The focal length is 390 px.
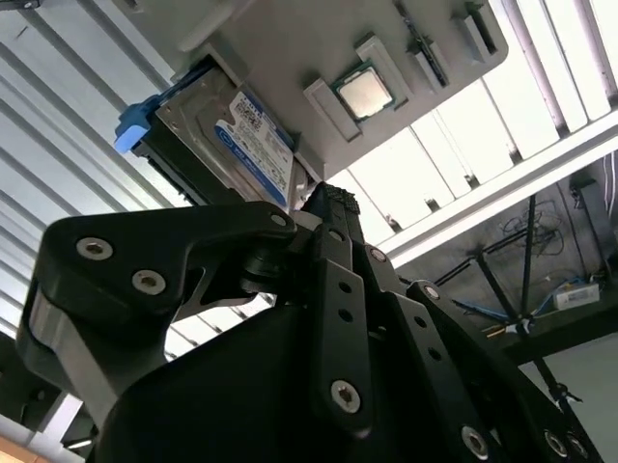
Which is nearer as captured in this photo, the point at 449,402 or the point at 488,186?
the point at 449,402

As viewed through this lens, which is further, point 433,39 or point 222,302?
point 433,39

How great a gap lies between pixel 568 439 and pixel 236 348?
0.07m

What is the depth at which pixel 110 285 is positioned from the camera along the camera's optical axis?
68mm

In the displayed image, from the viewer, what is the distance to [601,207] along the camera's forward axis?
48.37 inches

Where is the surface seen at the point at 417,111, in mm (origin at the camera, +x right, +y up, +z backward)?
(87, 93, -300)

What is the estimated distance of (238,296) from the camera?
0.357ft

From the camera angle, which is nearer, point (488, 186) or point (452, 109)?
point (452, 109)

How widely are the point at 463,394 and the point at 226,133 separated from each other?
173mm

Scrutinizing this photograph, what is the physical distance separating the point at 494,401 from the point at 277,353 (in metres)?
0.06

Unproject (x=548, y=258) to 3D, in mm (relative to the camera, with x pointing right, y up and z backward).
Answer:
(887, -107, -1394)

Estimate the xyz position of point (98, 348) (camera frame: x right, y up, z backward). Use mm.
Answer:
(-37, -21, -67)

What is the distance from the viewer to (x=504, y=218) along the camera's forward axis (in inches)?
51.60

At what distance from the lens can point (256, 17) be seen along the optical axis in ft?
0.88

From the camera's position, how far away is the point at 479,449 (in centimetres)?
6.4

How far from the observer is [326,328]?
7.7cm

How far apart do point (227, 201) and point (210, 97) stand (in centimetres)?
7.2

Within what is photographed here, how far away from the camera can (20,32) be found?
0.931ft

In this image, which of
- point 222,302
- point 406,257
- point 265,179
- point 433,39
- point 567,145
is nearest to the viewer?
point 222,302

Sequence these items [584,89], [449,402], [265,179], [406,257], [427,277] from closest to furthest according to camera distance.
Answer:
1. [449,402]
2. [265,179]
3. [584,89]
4. [406,257]
5. [427,277]

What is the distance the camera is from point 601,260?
54.64 inches

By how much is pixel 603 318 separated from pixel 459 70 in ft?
5.37

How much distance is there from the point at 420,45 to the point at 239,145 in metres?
0.15
